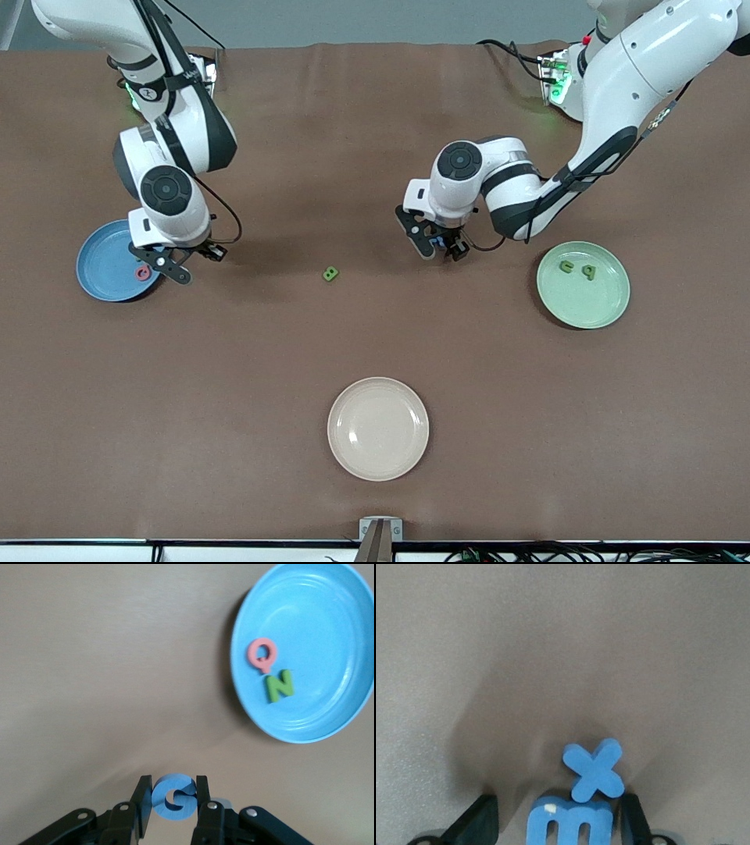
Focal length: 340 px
Give me the range from the camera to the blue three-pronged letter @ (569, 827). Use cm.
Answer:
14.9
Measure the straight-line distance from the spot at pixel (677, 731) to the blue three-pronged letter @ (569, 827). Use cm.
Answer:
6.2
From this vantage point, how far off is the spot at pixel (677, 731) in cm?
Answer:
14.5
